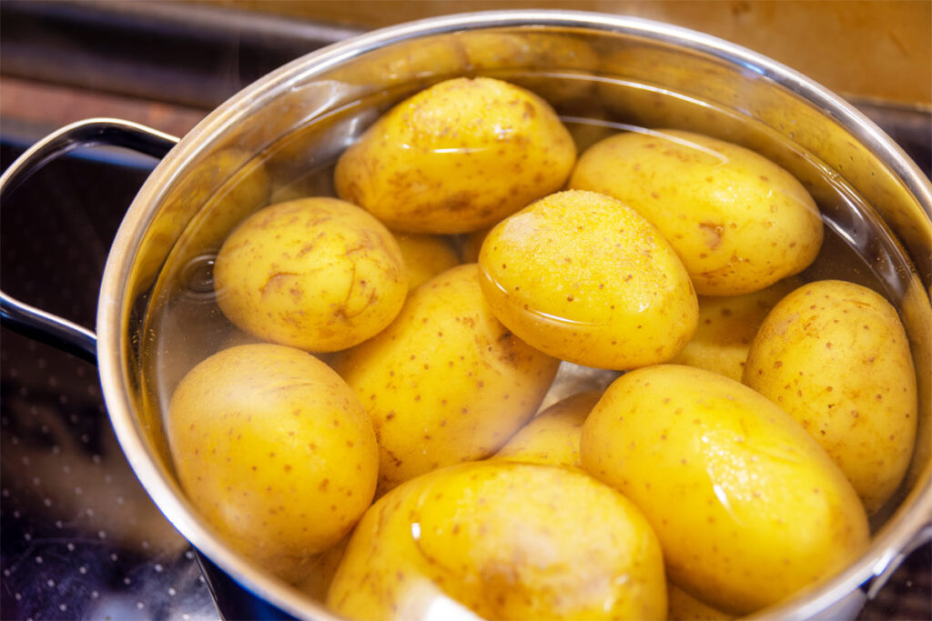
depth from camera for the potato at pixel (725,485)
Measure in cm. 30
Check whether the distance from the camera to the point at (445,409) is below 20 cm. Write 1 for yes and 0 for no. 0
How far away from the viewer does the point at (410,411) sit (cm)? 36
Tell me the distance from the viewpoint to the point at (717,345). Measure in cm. 38
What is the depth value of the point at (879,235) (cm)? 38
